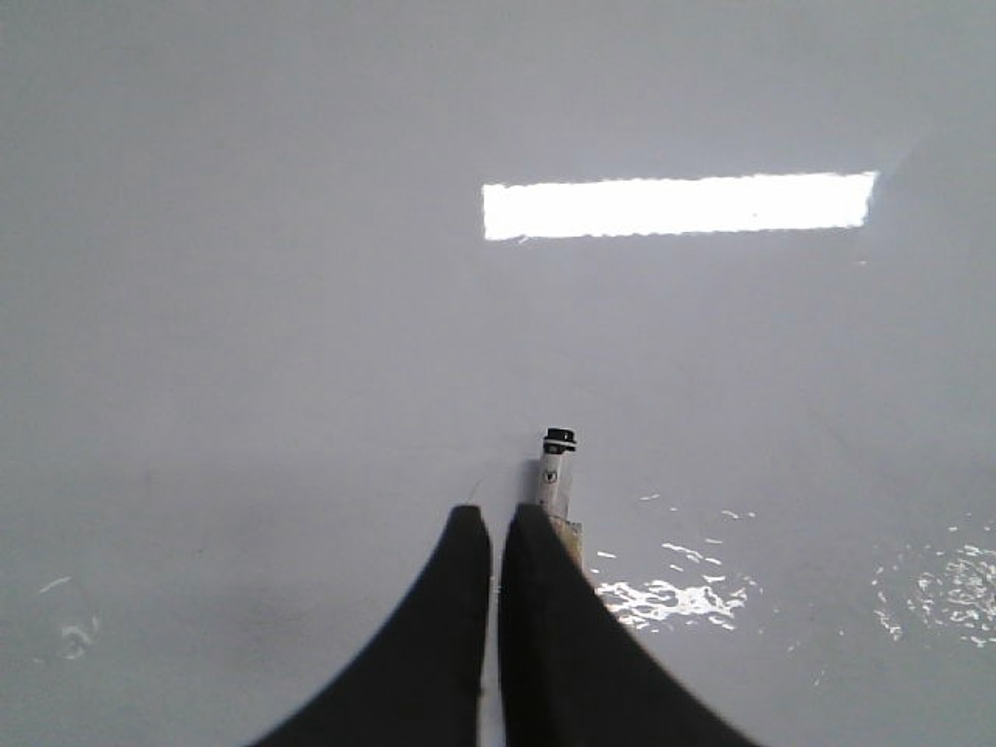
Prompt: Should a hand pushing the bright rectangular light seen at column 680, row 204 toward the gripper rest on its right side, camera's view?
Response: yes

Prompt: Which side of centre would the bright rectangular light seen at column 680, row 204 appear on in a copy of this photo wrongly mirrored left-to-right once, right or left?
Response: left

